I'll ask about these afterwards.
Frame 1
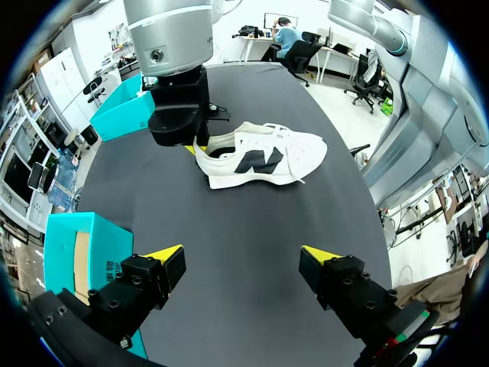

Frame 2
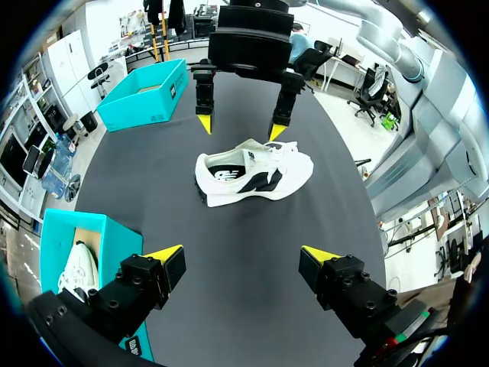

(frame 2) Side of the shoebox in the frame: left.
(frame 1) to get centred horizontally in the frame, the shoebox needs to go right.
